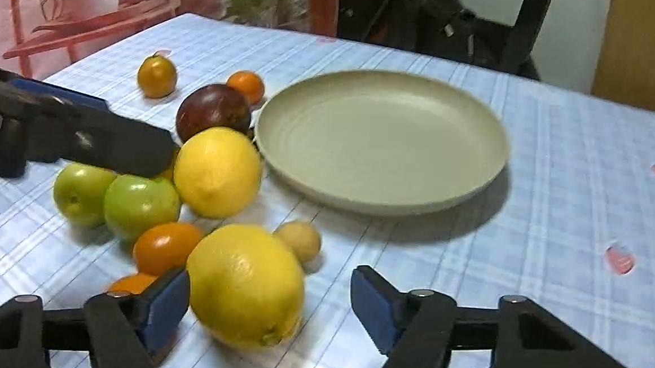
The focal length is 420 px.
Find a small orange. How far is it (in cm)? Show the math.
Position in the image: (165, 247)
Edge pixels: (133, 258), (202, 234)
Size in the image = √((202 − 133)² + (258 − 234)²) = 73 px
Actual size ≈ 4.1 cm
Depth = focal length × actual size / size in the image = 420 × 4.1 / 73 = 23.6 cm
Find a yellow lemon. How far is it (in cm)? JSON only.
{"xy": [247, 282], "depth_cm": 17.5}
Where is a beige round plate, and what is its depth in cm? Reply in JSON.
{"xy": [372, 142], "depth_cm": 32.5}
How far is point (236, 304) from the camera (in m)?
0.172
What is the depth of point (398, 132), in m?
0.332
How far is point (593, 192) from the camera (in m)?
0.255
